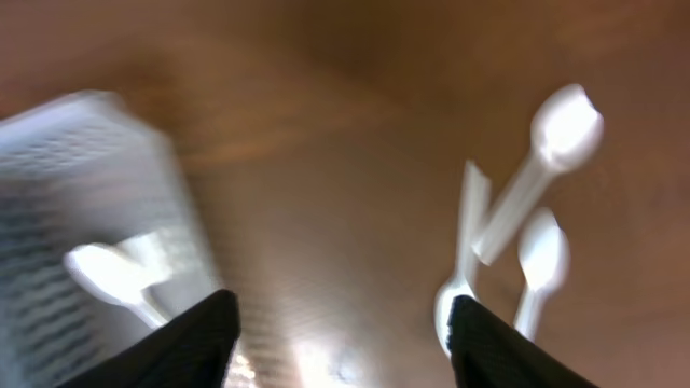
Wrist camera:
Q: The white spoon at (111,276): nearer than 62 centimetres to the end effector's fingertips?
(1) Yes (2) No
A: (1) Yes
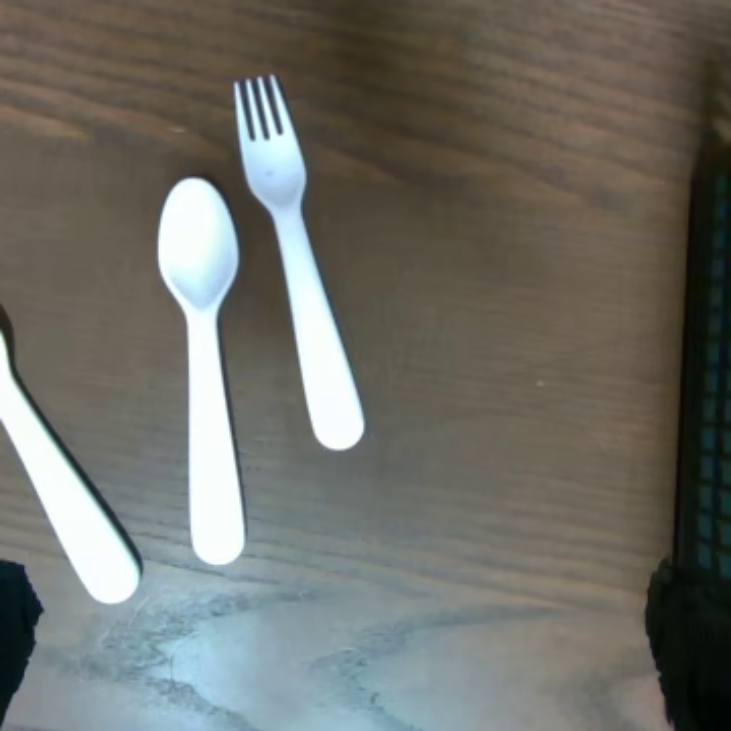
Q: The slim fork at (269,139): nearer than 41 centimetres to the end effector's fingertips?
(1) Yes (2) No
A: (1) Yes
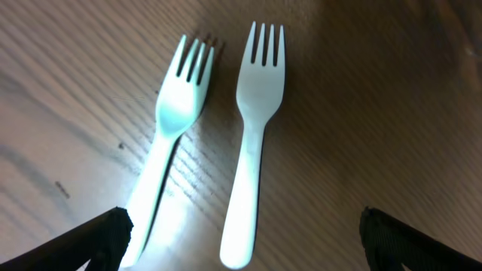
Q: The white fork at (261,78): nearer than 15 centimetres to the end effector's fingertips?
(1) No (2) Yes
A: (2) Yes
